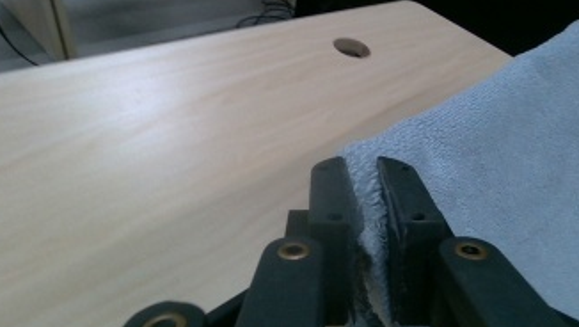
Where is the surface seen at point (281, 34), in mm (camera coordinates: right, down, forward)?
(-9, -159, 478)

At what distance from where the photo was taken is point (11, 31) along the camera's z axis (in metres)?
1.428

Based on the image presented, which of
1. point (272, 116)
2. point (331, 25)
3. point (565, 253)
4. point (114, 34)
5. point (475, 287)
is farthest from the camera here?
point (114, 34)

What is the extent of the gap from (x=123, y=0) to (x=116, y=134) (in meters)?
1.728

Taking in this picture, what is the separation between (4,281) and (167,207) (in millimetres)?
94

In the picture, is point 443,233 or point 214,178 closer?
point 443,233

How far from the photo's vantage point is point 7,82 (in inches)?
13.14

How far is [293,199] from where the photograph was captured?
296 mm

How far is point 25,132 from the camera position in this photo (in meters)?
0.299

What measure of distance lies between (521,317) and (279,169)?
0.270 meters

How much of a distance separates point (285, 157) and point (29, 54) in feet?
4.571

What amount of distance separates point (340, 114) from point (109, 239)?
23.1cm

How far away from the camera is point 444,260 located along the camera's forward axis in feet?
0.211

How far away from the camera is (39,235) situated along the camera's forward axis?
24.4 cm

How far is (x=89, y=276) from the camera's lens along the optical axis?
0.760 ft

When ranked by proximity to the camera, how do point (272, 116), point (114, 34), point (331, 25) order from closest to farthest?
point (272, 116) → point (331, 25) → point (114, 34)

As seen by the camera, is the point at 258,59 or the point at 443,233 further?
the point at 258,59

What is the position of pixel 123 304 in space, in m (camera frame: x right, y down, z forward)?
(-0.092, 0.079, 0.223)

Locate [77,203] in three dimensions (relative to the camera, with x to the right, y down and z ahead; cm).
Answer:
(-13.8, 2.6, 26.4)

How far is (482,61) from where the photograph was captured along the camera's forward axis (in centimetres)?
53.7

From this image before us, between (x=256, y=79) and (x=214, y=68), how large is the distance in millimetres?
44

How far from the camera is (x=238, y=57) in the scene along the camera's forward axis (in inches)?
16.62
